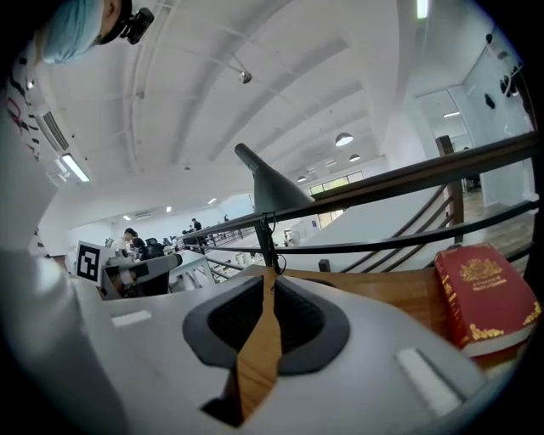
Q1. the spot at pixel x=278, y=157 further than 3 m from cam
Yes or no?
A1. yes

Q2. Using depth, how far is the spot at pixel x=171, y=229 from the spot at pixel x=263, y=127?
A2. 6.36 m

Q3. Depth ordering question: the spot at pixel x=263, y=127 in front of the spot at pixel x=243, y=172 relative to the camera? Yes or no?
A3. yes

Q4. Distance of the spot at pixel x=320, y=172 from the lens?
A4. 6.52 m

